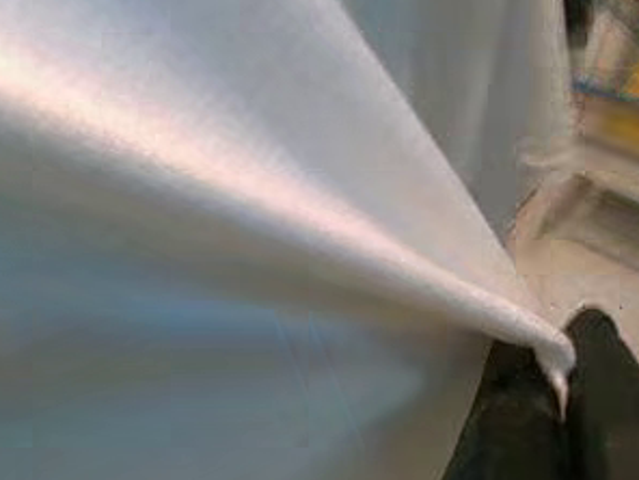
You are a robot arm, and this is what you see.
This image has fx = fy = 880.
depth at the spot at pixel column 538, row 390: 0.076m
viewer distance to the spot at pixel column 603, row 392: 0.075m
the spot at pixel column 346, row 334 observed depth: 0.087m
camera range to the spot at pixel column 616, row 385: 0.075m
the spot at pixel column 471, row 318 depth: 0.076m
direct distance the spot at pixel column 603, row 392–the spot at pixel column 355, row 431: 0.030m
